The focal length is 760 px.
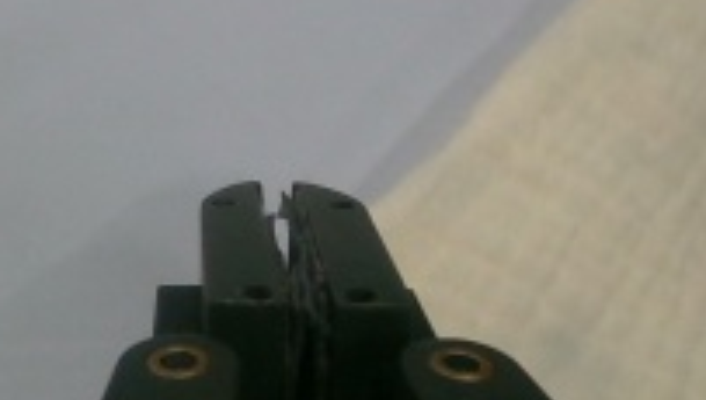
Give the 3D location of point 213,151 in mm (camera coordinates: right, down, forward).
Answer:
(-25, -8, 131)

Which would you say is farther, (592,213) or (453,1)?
(453,1)

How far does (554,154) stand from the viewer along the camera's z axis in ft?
0.52

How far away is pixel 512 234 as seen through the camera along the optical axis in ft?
0.47

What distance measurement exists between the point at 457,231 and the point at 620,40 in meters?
0.07

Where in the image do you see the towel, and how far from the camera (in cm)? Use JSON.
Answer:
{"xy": [704, 200], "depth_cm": 16.4}

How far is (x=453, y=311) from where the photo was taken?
0.12 metres

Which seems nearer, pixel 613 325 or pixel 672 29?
pixel 613 325

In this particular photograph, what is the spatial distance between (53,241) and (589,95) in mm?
115

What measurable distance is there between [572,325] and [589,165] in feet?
0.12

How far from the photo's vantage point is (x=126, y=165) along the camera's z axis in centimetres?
12.3

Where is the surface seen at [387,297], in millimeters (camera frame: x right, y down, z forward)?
(3, 11, 84)

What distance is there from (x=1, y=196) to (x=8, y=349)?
0.03 m

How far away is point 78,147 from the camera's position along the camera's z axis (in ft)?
0.40

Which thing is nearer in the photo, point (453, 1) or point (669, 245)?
point (669, 245)

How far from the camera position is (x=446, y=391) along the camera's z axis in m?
0.07

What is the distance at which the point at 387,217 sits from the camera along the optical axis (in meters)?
0.14

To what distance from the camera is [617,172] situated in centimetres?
16.1
